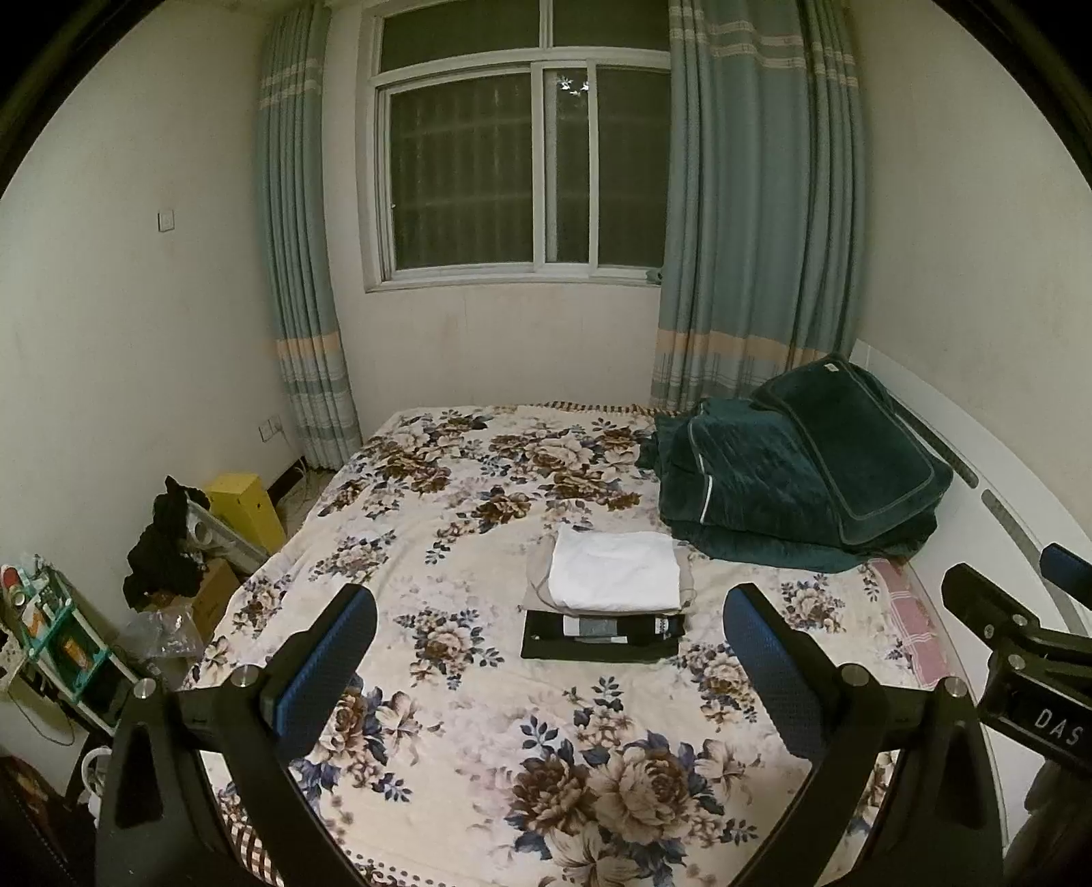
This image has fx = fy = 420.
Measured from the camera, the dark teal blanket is 71.2 cm away.
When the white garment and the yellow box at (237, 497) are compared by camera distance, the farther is the yellow box.
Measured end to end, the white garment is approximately 17.2 cm.
